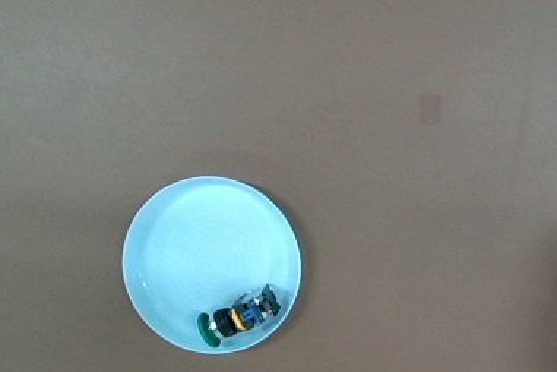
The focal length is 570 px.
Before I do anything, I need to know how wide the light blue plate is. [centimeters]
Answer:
18.3 centimeters
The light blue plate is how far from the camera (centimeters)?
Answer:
58.9 centimeters
